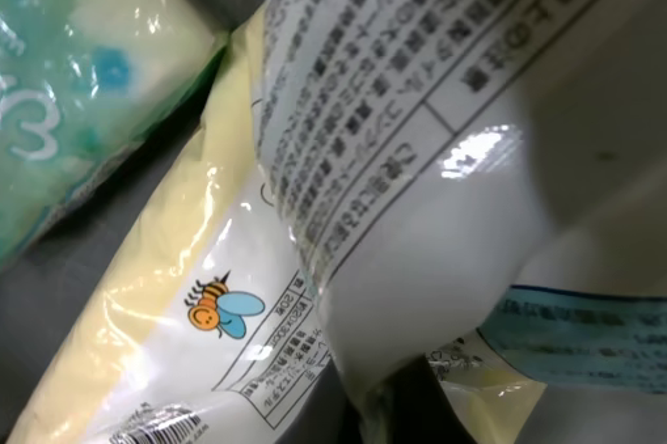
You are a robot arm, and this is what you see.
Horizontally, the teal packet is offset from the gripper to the left.
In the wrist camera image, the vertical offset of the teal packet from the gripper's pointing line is 6.4cm up.
